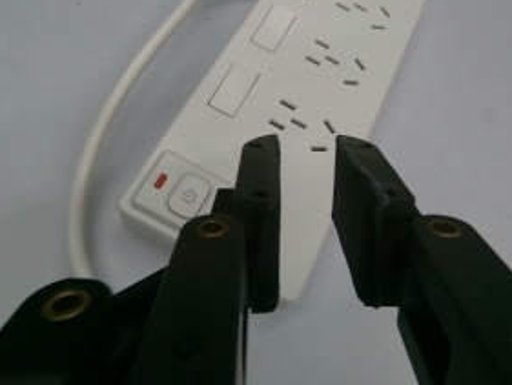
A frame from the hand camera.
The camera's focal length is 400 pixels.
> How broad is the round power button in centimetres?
1.3 centimeters.
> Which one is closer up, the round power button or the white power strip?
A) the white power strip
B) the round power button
B) the round power button
